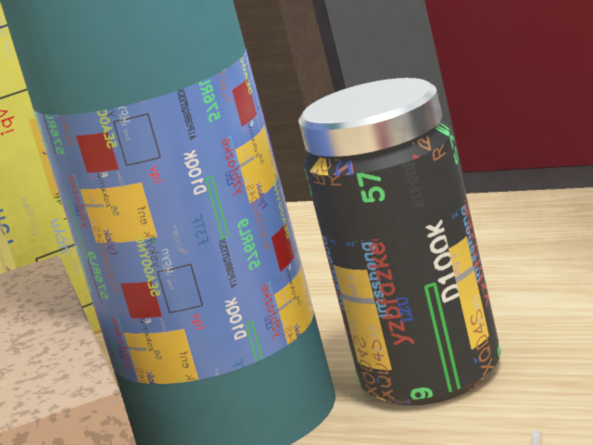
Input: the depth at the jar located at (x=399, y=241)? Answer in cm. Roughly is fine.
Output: 64
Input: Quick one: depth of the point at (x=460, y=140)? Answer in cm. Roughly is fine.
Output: 371
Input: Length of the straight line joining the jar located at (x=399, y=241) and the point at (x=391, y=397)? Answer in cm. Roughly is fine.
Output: 7
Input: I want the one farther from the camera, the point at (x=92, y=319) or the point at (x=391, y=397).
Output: point at (x=92, y=319)
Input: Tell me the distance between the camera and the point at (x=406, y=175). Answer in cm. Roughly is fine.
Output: 63
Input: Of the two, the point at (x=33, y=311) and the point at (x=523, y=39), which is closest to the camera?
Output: point at (x=33, y=311)
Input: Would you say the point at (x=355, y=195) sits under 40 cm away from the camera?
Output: No
